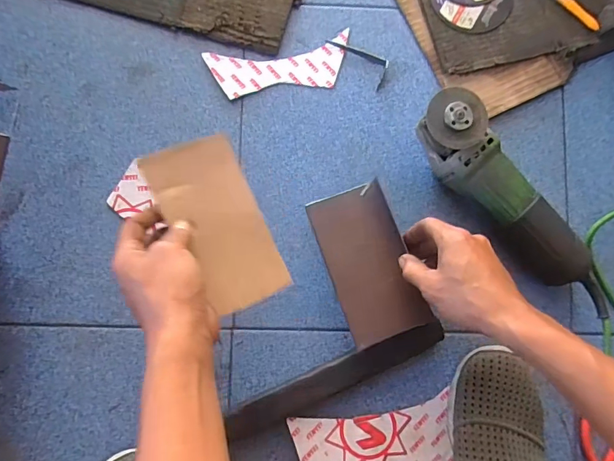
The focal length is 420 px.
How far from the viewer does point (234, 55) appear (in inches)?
20.44

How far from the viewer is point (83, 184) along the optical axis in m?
0.499

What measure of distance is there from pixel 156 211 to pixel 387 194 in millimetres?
268

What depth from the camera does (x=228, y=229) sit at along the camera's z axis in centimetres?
39.7

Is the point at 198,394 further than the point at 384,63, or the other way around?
the point at 384,63

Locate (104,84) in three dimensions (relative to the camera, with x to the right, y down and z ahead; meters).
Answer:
(-0.244, -0.175, 0.511)

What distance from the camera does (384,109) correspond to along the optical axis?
0.524 m

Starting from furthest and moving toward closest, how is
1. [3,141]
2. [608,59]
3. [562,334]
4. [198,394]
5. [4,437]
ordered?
[608,59], [4,437], [3,141], [562,334], [198,394]

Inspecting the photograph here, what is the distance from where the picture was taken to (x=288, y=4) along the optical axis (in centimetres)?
52.6

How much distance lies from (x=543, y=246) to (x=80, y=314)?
518 millimetres

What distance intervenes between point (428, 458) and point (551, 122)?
1.410ft

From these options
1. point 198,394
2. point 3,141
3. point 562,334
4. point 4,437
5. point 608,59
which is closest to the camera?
point 198,394

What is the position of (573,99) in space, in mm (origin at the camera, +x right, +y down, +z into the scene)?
(337, -166, 538)

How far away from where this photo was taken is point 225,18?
520 mm

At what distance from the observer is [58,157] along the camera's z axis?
49.9cm

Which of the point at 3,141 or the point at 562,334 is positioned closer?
the point at 562,334

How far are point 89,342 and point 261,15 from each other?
17.20 inches

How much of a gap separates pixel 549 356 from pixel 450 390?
19.1 cm

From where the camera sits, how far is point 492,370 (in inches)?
17.91

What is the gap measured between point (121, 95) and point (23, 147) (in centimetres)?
12.9

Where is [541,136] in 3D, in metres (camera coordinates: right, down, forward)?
(0.292, -0.117, 0.528)

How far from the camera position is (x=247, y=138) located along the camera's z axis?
0.512m

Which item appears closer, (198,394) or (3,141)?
(198,394)
